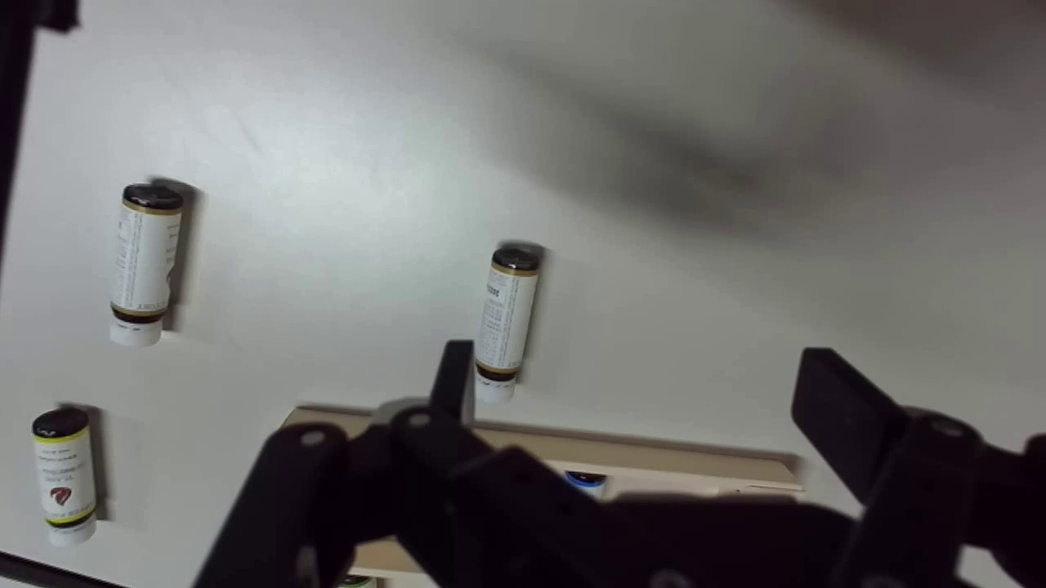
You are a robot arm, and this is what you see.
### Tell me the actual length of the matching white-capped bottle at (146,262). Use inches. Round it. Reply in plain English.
In the real world, the longest dimension of the matching white-capped bottle at (146,262) is about 3 inches.

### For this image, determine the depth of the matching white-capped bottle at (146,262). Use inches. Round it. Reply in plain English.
The range from the camera to the matching white-capped bottle at (146,262) is 11 inches.

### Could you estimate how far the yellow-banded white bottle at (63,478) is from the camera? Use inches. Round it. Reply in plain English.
The estimated depth of the yellow-banded white bottle at (63,478) from the camera is 13 inches.

